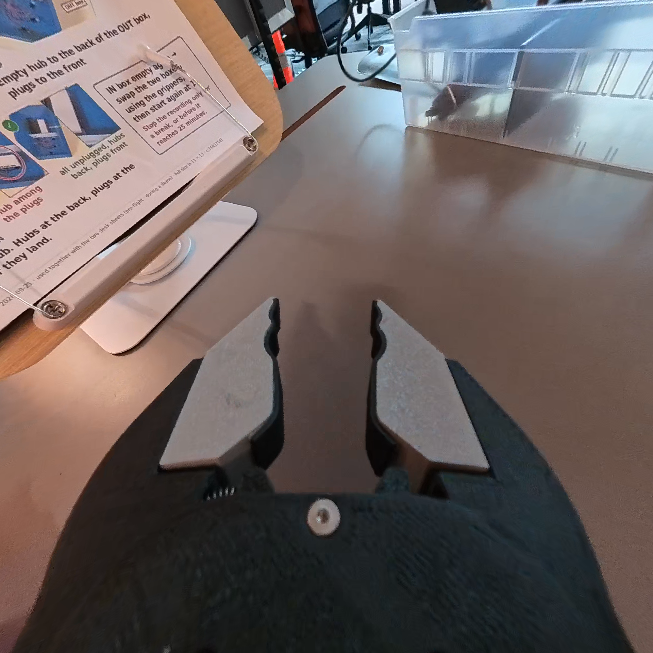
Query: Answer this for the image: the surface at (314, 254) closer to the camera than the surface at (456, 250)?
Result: nope
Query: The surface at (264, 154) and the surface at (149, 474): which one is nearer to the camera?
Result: the surface at (149, 474)
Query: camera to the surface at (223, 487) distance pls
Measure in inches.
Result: approx. 2.6 in
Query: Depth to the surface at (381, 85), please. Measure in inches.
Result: approx. 18.0 in
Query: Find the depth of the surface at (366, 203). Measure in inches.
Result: approx. 11.7 in
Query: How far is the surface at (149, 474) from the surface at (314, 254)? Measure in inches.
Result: approx. 9.5 in
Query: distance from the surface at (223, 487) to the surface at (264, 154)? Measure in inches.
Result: approx. 11.2 in
